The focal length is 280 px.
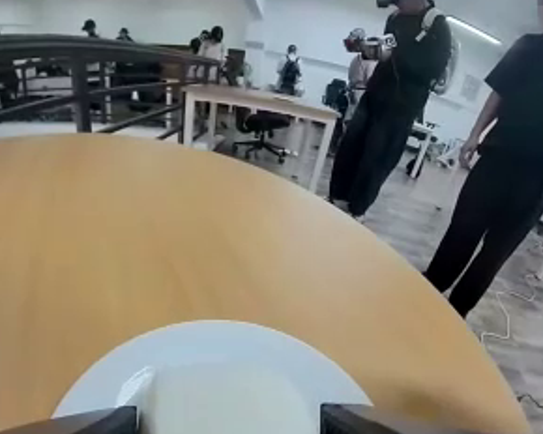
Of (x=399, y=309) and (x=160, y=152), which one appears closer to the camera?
(x=399, y=309)

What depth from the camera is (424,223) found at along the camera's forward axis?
2.756 m

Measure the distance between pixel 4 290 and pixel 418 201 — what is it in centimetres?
376.3

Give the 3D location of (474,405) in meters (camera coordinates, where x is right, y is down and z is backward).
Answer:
(0.132, 0.109, -0.135)

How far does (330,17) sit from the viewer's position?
5365 millimetres

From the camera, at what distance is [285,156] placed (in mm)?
3539

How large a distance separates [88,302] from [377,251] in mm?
250

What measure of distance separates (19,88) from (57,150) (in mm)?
5075

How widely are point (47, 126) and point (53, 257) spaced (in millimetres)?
4394

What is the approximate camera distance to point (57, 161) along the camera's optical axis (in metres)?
0.316

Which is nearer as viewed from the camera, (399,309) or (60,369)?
(60,369)

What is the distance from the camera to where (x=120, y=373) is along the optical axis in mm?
96

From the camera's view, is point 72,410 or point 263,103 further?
point 263,103

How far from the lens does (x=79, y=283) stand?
151 mm

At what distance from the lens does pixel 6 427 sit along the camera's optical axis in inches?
2.60

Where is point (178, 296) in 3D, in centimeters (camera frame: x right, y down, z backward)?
(-5.7, 4.9, -16.3)

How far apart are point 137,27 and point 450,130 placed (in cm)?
699.6

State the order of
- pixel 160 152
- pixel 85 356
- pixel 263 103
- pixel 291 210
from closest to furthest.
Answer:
pixel 85 356 → pixel 291 210 → pixel 160 152 → pixel 263 103

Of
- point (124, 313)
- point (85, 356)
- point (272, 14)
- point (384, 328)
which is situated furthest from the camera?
point (272, 14)

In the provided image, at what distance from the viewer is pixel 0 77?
3085 mm

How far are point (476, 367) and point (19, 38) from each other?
115.3cm

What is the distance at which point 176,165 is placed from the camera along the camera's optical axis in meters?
0.360

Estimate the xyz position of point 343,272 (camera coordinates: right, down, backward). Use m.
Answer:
(0.059, 0.044, -0.226)
